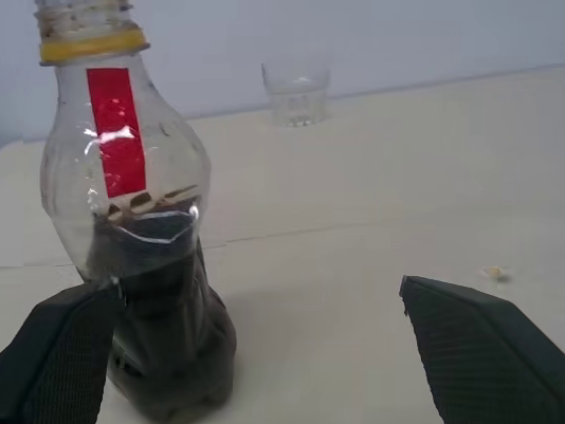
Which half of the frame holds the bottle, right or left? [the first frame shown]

left

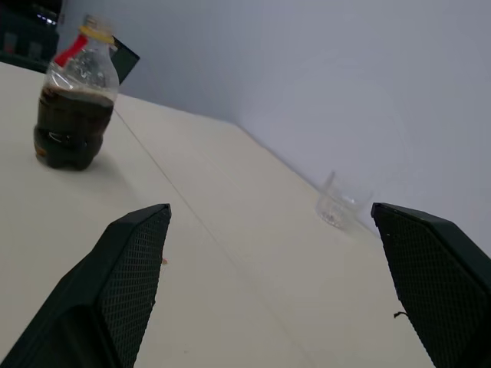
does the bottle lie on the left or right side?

left

